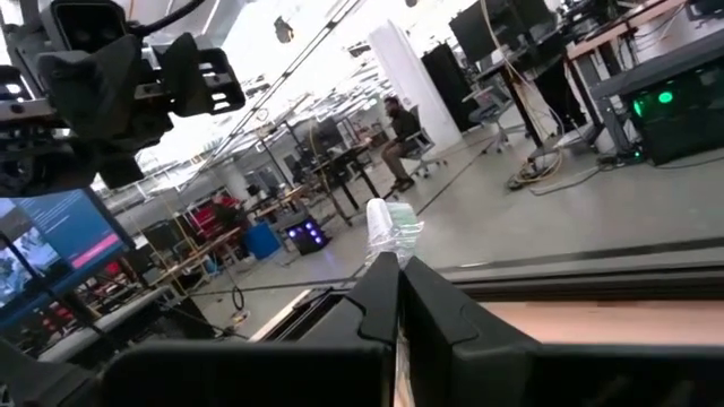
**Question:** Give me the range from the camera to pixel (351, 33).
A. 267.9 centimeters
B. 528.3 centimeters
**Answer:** B.

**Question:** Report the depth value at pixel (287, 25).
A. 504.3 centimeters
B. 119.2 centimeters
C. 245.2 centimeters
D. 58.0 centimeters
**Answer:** A.

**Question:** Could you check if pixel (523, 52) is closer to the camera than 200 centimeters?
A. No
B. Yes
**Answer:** A.

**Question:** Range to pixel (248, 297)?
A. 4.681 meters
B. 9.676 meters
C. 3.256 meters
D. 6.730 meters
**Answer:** A.

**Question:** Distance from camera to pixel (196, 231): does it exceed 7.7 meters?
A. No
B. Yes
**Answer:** A.

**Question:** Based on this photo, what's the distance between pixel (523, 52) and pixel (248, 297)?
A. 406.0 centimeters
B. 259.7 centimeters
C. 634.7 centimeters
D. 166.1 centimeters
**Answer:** A.

